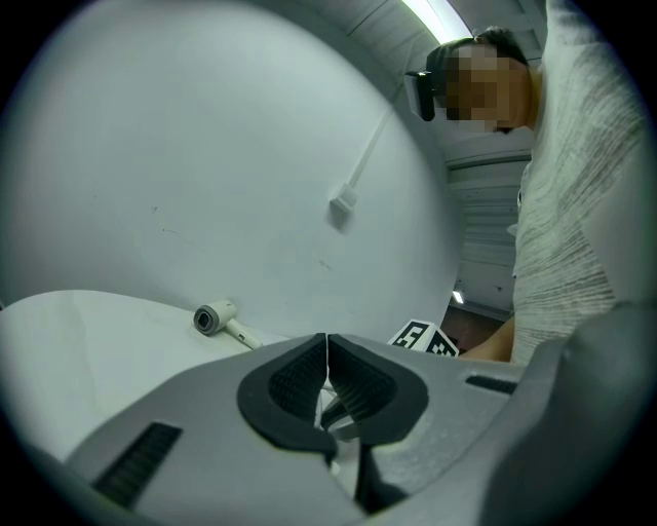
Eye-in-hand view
Is pixel (311, 226) farther from the camera than pixel (378, 321)? (yes/no)
no
How far back from the lens is pixel (355, 158)?
61.4 cm
If I'm looking through this camera, how far away is pixel (309, 168)?
51.0 cm
Need the farther of pixel (381, 199) and pixel (312, 288) from the camera.
pixel (381, 199)
Is pixel (411, 326) nearer than 8.6 cm to the camera or not? (yes/no)
no
Could you work out the distance between pixel (381, 199) and pixel (311, 226)?
41.7 cm
